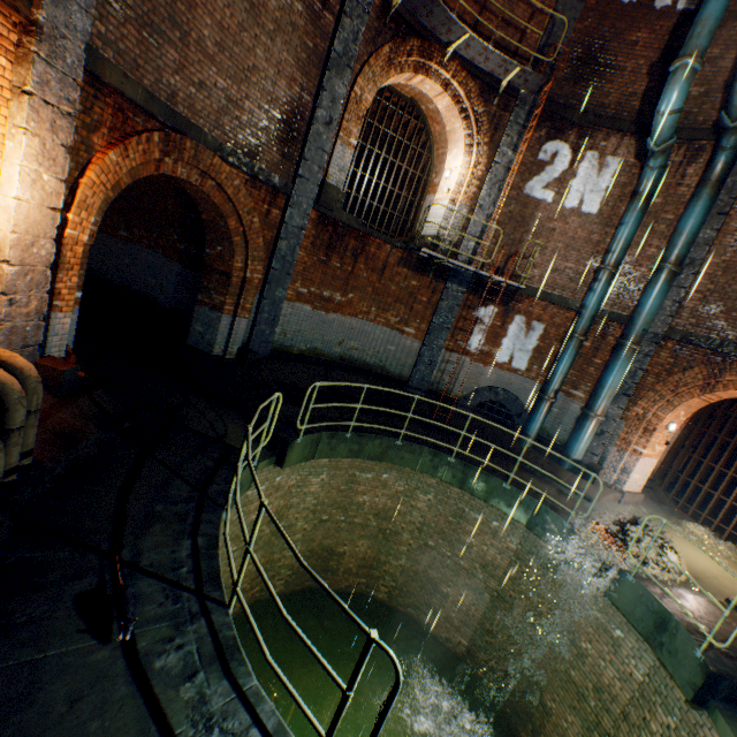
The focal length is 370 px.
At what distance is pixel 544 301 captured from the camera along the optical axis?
11508mm

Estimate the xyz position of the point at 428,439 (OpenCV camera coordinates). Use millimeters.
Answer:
(1527, 1788, 9305)

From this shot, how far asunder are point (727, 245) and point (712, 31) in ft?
15.2

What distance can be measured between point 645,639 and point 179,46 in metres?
12.9

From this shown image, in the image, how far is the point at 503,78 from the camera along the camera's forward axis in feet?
33.7

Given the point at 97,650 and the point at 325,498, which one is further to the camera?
the point at 325,498

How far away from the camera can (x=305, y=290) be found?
34.2 ft

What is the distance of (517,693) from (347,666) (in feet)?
16.9

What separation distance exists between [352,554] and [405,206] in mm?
11850

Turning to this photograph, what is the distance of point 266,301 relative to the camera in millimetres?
9570

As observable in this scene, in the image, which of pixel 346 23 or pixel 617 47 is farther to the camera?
pixel 617 47

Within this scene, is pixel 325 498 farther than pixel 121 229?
No

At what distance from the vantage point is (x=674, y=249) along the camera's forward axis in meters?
9.45

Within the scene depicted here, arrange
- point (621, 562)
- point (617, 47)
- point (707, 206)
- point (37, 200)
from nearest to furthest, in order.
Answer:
point (37, 200), point (621, 562), point (707, 206), point (617, 47)

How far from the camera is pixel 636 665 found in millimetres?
6621

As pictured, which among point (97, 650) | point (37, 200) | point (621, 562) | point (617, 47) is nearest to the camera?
point (97, 650)

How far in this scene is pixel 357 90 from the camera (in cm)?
905

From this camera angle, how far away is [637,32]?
9867mm

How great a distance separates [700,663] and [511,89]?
1330cm

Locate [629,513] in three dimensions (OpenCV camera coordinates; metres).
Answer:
(7.11, 3.94, 10.05)

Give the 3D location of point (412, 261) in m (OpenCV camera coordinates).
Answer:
(1.39, -3.33, 11.52)

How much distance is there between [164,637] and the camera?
3123mm

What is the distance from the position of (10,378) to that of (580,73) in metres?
14.4
